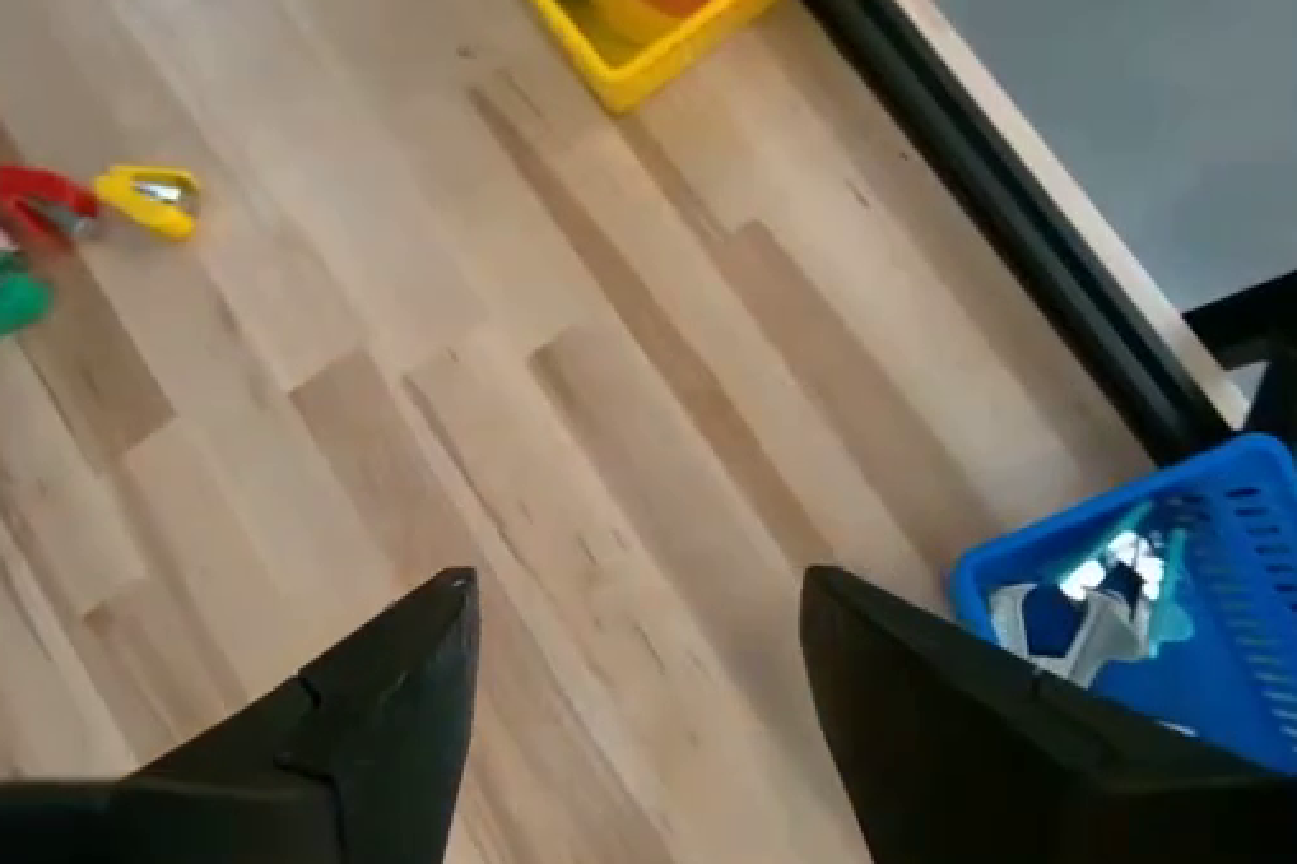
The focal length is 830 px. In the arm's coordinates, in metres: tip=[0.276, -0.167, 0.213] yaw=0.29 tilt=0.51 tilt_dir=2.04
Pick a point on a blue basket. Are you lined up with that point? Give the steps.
Blue basket: pixel (1262, 684)
Spot straight below the gripper: (657, 582)
Offset right in the picture ≈ 0.223 m
Offset up in the picture ≈ -0.037 m
Picture right, in the arm's axes = (cos(yaw), sin(yaw)) = (cos(0.29), sin(0.29)) = (0.958, 0.286)
Picture up, in the arm's axes = (-sin(yaw), cos(yaw)) = (-0.286, 0.958)
Move = offset right × picture right + offset up × picture up = 0.223 × (0.958, 0.286) + (-0.037) × (-0.286, 0.958) = (0.224, 0.028) m
New position = tip + move = (0.276, -0.167) + (0.224, 0.028) = (0.500, -0.139) m
Length of the move = √(0.224² + 0.028²) = 0.226 m
Lined up (within 0.02 m)? 0.226 ≥ 0.02, so no
